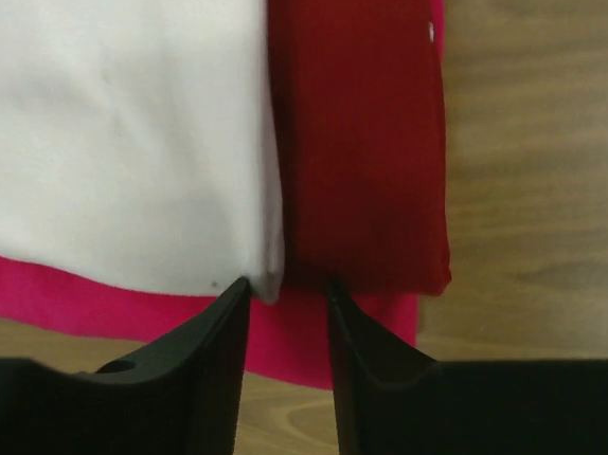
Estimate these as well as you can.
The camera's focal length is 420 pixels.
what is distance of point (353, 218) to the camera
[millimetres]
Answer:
Around 154 millimetres.
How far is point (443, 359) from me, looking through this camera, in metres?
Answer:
Around 0.169 metres.
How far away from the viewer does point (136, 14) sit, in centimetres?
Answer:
Around 16.3 centimetres.
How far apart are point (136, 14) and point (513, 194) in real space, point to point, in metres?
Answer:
Around 0.158 metres.
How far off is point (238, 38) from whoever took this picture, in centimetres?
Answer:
Around 14.8 centimetres.
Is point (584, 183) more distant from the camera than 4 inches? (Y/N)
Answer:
Y.
